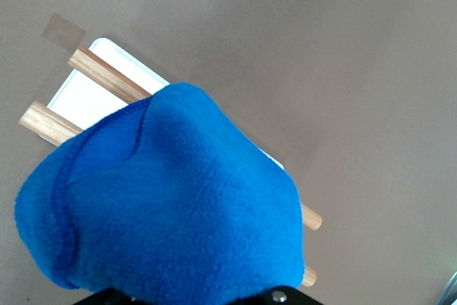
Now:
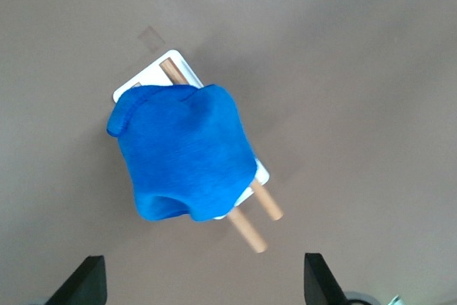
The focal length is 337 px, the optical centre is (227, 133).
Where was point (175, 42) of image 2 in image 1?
[100, 25]
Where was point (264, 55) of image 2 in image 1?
[230, 10]
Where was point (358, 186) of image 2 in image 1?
[393, 142]
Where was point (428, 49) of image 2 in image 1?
out of view
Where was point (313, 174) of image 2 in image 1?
[336, 145]
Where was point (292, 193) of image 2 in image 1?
[318, 177]
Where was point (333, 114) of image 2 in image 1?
[340, 62]
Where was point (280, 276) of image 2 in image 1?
[331, 280]
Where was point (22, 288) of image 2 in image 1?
out of view
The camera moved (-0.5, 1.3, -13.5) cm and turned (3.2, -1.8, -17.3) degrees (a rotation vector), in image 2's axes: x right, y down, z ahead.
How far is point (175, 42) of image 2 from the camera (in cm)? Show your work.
In image 1: (100, 25)
Lens distortion: small
Without the rotation = (100, 25) rotated by (-3.2, 1.8, 17.3) degrees = (148, 16)
Parallax in x = 148 - 175 = -27 px
Pixels from centre = 148 - 227 = -79 px
Depth = (focal length * move right - pixels from centre * move ahead) / parallax = (337 * (-0.5) - (-79) * (-13.5)) / (-27) = (-168.5 - 1066.5) / (-27) = -1235 / (-27) = 45.7 cm
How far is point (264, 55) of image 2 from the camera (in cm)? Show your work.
In image 1: (230, 10)
Lens distortion: small
Without the rotation = (230, 10) rotated by (-3.2, 1.8, 17.3) degrees = (273, 38)
Parallax in y = 38 - 55 = -17 px
Pixels from centre = 38 - 133 = -95 px
Depth = (focal length * move down - pixels from centre * move ahead) / parallax = (337 * 1.3 - (-95) * (-13.5)) / (-17) = (438.1 - 1282.5) / (-17) = -844.4 / (-17) = 49.7 cm
